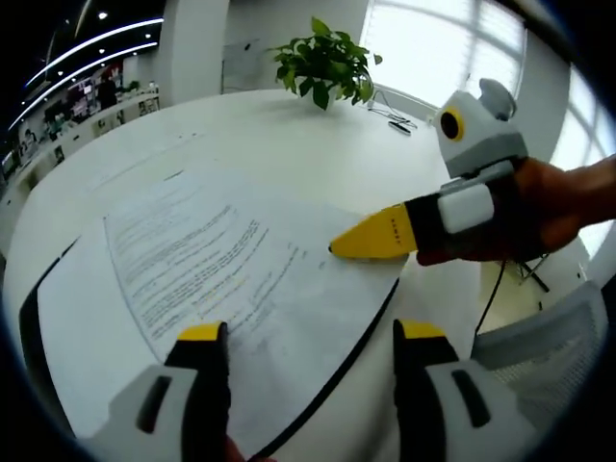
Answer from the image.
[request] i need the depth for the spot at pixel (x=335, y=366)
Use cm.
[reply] In camera coordinates, the spot at pixel (x=335, y=366) has a depth of 11.3 cm.
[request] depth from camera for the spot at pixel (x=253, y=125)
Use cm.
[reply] Relative to the camera, the spot at pixel (x=253, y=125) sits at a depth of 44.3 cm.
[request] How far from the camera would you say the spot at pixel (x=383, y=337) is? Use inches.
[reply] In camera coordinates, the spot at pixel (x=383, y=337) has a depth of 5.6 in.
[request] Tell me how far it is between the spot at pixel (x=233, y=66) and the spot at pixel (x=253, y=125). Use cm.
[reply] The segment joining the spot at pixel (x=233, y=66) and the spot at pixel (x=253, y=125) has a length of 314.6 cm.
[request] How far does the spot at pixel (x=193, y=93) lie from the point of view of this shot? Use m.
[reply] The distance from the camera to the spot at pixel (x=193, y=93) is 1.855 m.
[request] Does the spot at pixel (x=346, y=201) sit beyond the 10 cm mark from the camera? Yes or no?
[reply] yes
